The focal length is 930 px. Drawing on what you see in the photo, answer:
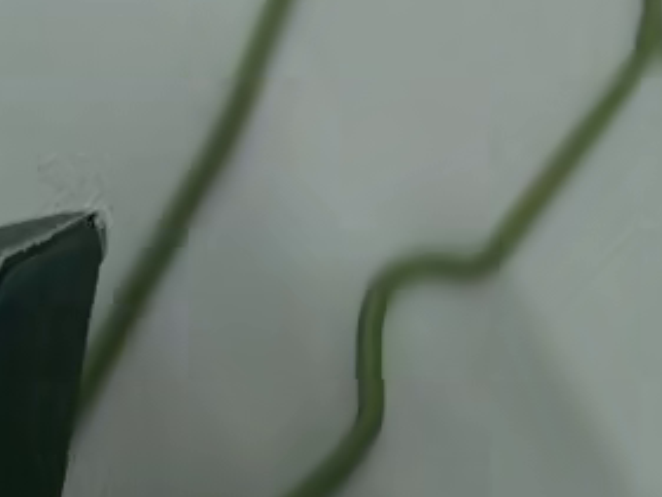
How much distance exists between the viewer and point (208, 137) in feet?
0.52

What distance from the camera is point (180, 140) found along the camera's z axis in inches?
6.08

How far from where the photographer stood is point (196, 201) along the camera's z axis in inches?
6.00

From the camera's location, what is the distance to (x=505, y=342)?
16.5 cm

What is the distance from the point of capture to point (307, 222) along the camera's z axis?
16.0cm

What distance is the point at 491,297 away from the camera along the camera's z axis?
0.17 metres
